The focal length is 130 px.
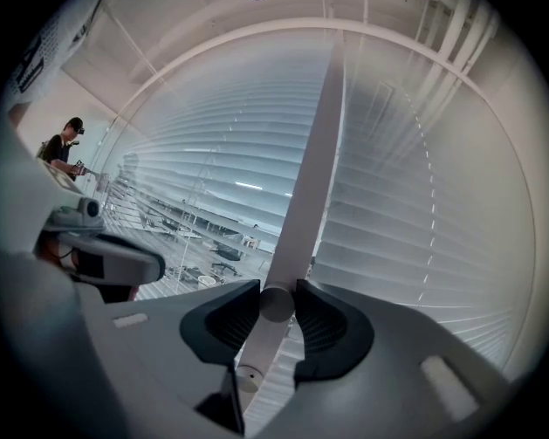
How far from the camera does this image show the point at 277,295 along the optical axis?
0.341ft

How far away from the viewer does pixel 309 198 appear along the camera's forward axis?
0.399ft

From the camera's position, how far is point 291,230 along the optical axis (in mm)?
120

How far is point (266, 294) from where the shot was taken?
105mm

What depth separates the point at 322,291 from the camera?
3.15 inches

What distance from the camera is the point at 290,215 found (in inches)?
4.77

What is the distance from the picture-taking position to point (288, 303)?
103 mm
